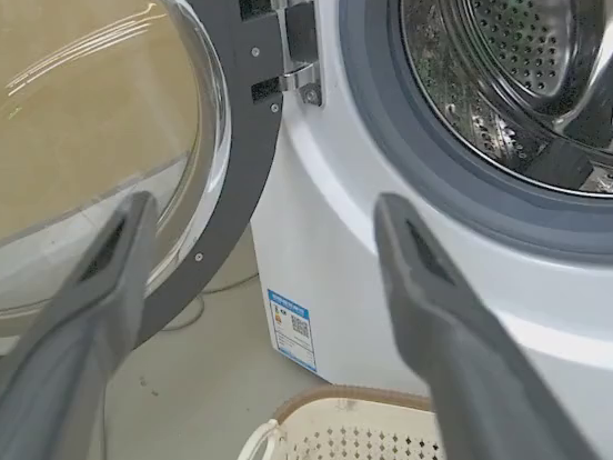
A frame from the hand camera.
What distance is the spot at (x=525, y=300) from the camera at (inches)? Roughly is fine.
19in

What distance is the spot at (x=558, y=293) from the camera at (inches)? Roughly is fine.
18in

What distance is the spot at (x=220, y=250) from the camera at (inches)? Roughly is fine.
20in

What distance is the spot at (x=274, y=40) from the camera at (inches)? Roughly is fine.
18in

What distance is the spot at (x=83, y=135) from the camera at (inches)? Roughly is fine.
14in

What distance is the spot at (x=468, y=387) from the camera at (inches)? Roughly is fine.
3in

